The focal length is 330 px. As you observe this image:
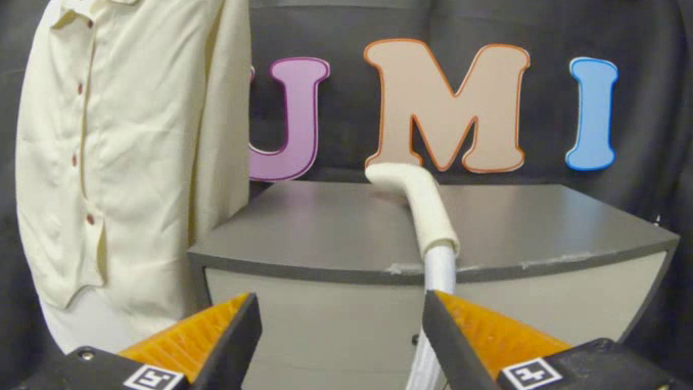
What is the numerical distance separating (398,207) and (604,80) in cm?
64.3

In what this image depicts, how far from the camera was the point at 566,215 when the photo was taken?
378mm

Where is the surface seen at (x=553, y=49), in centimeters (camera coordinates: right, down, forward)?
(45.8, -35.1, 56.5)

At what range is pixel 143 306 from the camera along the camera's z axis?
322mm

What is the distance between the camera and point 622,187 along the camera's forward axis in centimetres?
64.6

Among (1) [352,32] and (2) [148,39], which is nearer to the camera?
(2) [148,39]

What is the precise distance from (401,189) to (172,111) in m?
0.318

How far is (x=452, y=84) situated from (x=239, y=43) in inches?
17.29

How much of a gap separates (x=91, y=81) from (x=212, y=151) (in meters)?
0.205

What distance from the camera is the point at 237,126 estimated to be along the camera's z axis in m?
0.368

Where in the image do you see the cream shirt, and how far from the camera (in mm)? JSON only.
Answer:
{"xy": [132, 128], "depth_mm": 304}

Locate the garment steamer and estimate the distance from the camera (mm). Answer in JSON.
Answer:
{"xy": [415, 197], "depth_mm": 363}

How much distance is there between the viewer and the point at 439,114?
24.83 inches

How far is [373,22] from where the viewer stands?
57.9cm

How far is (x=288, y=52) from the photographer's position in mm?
610

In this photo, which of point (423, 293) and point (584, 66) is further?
point (584, 66)

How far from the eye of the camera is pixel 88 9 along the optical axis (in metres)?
0.276

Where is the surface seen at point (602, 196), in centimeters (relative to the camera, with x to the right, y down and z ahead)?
(63.8, 2.6, 66.1)

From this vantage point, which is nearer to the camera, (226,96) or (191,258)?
(191,258)
